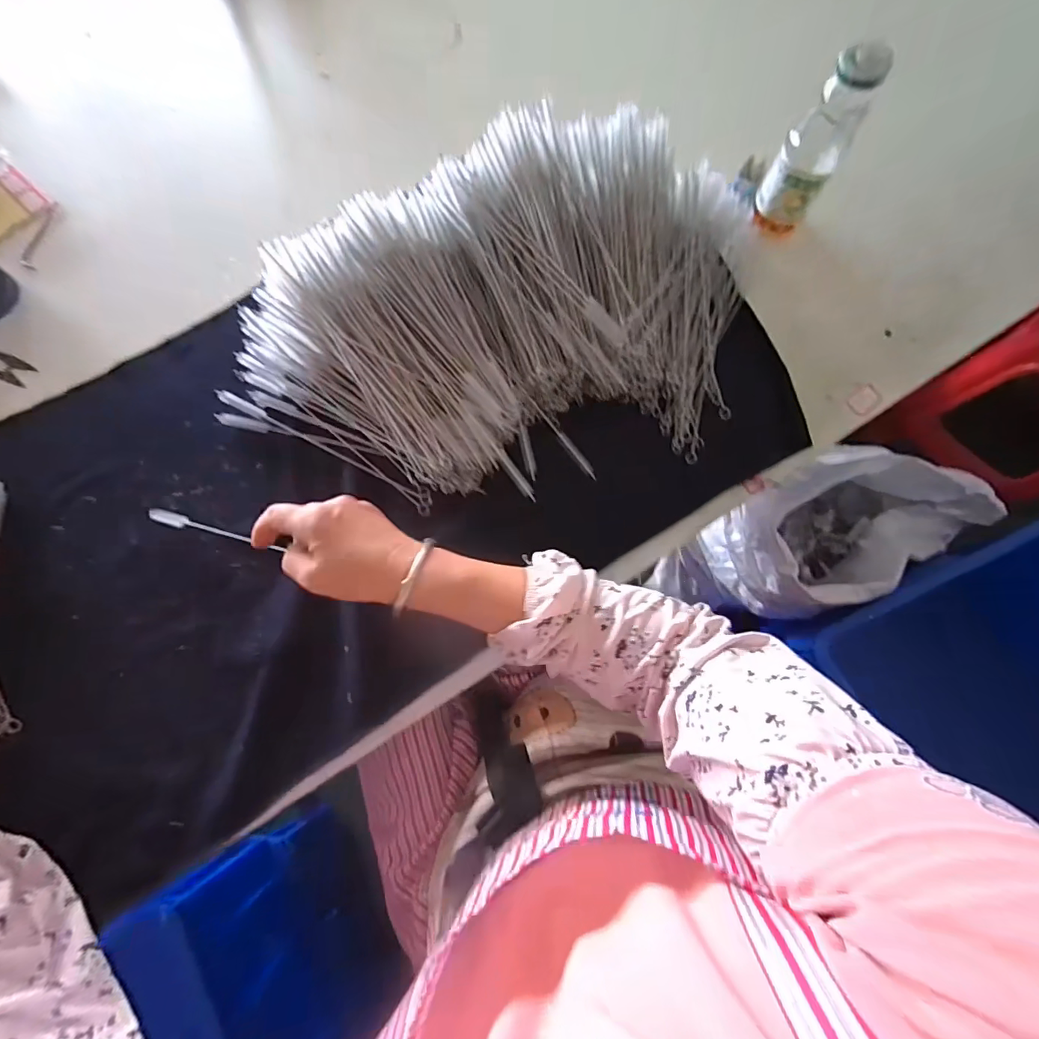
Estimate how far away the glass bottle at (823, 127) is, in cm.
51.0
